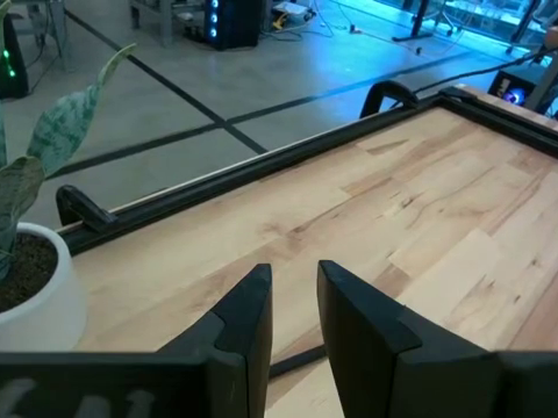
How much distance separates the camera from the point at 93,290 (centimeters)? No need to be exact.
33 centimeters
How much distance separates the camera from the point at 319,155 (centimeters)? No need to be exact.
57 centimeters
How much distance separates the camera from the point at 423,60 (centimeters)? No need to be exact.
398 centimeters
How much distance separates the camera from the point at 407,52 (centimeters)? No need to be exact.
411 centimeters
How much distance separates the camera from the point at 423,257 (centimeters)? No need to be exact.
43 centimeters
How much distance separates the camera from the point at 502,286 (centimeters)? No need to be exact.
42 centimeters
